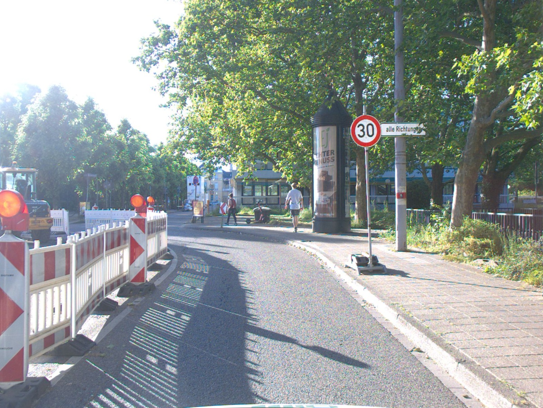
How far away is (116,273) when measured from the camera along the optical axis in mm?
8266

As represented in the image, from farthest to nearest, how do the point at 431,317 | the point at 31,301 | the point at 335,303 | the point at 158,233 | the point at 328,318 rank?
the point at 158,233, the point at 335,303, the point at 328,318, the point at 431,317, the point at 31,301

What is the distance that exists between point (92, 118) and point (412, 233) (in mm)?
37516

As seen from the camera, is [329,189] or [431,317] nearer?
[431,317]

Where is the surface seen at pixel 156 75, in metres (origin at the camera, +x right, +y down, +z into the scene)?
(-4.67, -4.97, 22.18)

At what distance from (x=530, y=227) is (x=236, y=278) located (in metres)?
7.13

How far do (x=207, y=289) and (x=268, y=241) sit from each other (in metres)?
9.45

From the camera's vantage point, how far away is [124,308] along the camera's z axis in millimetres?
7575

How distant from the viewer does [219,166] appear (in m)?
47.1

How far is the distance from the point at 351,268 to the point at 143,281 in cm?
429

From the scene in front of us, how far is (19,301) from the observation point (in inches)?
159

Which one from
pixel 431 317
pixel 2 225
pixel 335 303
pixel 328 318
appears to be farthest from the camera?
pixel 2 225

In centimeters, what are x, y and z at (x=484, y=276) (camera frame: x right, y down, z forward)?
(362, 118, 937)

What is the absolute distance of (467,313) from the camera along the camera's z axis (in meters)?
6.60

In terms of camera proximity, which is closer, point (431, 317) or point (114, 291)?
point (431, 317)

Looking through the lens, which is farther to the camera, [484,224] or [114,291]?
[484,224]

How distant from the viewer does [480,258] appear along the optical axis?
453 inches

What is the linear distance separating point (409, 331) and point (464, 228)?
695cm

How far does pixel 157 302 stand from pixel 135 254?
1095 mm

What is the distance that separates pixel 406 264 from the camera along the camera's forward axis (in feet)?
36.8

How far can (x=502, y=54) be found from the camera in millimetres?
9187

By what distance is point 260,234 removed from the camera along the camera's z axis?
2129cm

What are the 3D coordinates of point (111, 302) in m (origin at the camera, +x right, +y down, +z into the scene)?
(-2.21, 1.29, 7.56)
